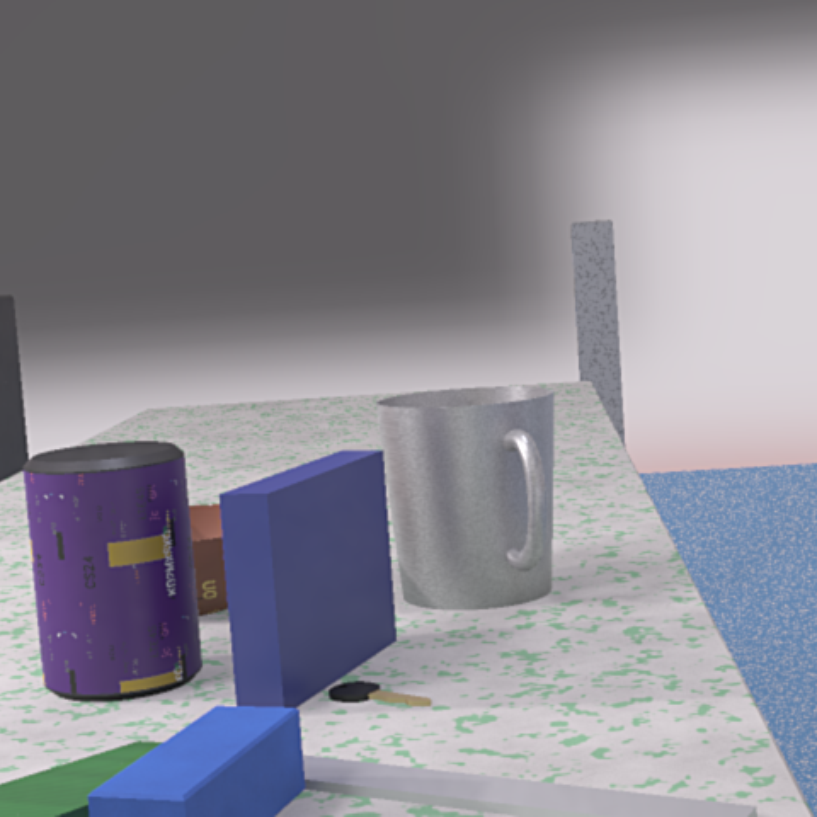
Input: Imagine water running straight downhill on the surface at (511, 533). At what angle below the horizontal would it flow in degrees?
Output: Roughly 86°.
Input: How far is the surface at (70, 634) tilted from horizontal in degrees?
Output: Roughly 90°.
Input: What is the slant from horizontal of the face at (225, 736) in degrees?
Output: Roughly 0°.
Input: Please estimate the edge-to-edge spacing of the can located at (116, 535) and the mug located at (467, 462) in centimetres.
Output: Roughly 14 centimeters.
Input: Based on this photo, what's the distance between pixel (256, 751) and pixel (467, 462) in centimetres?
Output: Roughly 32 centimeters.
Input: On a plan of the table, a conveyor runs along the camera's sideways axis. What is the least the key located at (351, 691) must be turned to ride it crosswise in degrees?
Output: Roughly 52°.
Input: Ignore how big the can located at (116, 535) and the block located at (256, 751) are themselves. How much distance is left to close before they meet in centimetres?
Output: Roughly 14 centimeters.
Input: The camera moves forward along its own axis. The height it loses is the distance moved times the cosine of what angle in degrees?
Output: Roughly 84°.
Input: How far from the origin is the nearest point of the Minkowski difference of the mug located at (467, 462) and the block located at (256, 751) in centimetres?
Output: Roughly 26 centimeters.
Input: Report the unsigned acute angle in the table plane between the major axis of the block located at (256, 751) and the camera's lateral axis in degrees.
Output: Roughly 72°.
